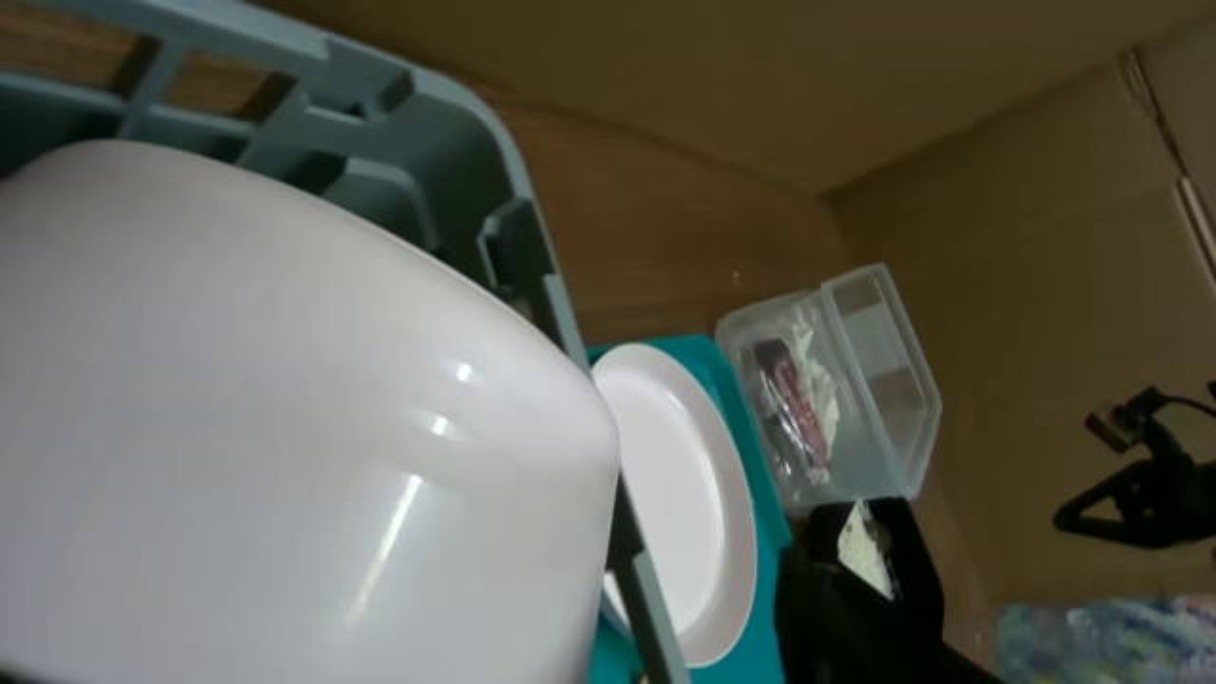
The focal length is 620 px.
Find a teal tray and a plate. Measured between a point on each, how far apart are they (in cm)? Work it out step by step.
Teal tray: at (618, 648), depth ≈ 31.4 cm
Plate: at (681, 464), depth ≈ 41.4 cm
Gap across the image ≈ 8.6 cm
Depth gap = 41.4 - 31.4 = 10.0 cm
Distance = √(gap across the image² + depth gap²) = √(8.6² + 10.0²) = 13.2 cm
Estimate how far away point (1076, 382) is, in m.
0.98
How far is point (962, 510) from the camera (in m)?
1.09
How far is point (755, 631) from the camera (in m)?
0.42
